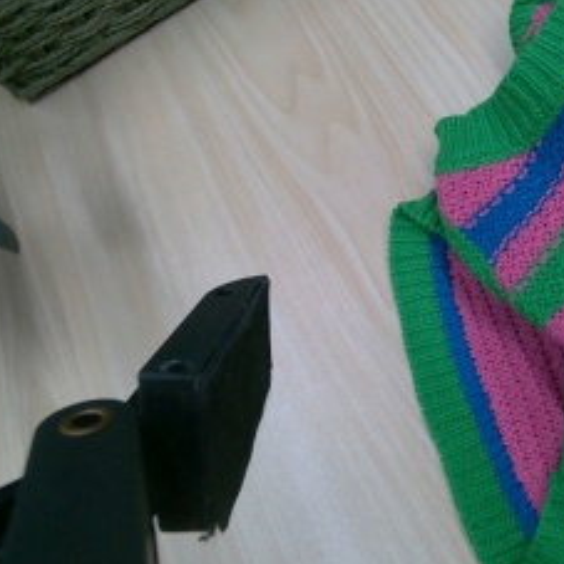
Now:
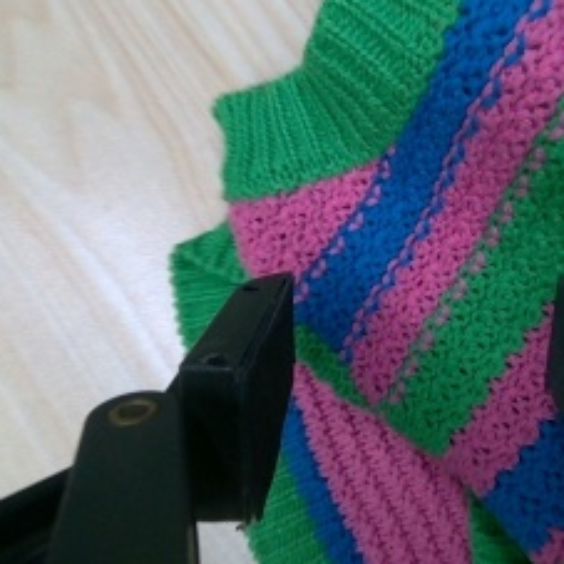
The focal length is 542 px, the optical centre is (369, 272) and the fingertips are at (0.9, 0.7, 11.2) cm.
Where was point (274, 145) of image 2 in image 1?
[467, 143]
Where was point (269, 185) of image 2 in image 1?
[461, 164]
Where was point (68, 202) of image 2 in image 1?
[320, 181]
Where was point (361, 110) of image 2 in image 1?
[526, 117]
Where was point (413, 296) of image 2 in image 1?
[540, 232]
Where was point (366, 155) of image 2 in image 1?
[522, 148]
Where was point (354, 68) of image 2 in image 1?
[529, 90]
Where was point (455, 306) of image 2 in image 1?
out of view
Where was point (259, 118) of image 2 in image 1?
[461, 128]
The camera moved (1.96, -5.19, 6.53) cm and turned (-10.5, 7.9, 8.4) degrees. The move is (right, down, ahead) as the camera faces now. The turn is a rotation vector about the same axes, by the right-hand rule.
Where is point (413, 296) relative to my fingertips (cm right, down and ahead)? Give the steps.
Same point in image 1: (540, 232)
Lens distortion: small
With the camera's turn undone = (540, 232) rotated by (10.5, -7.9, -8.4) degrees = (450, 113)
Disparity in y = 113 - 296 = -183 px
Pixels from centre = 113 - 272 = -159 px
Depth = (focal length * move down - pixels from centre * move ahead) / disparity = (542 * (-5.19) - (-159) * 6.53) / (-183) = (-2812.98 - (-1038.27)) / (-183) = -1774.71 / (-183) = 9.7 cm
Right of the camera = (x - centre x) * depth / focal length = (413 - 369) * 9.7 / 542 = 0.8 cm
Down from the camera = (y - centre y) * depth / focal length = (296 - 272) * 9.7 / 542 = 0.4 cm
Offset = (right, down, depth) - fingertips = (0.8, 0.4, 9.7) - (0.9, 0.7, 11.2) = (-0.1, -0.3, -1.5) cm
Between the fingers? yes
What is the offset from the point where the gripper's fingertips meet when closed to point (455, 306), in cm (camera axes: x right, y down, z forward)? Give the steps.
Same point in image 1: out of view, so can't triangulate
Depth by eye ≈ 9.8 cm
Right of the camera = (x - centre x) * depth / focal length = (455 - 369) * 9.8 / 542 = 1.6 cm
Down from the camera = (y - centre y) * depth / focal length = (306 - 272) * 9.8 / 542 = 0.6 cm
Offset = (right, down, depth) - fingertips = (1.6, 0.6, 9.8) - (0.9, 0.7, 11.2) = (0.7, -0.1, -1.4) cm
Between the fingers? yes
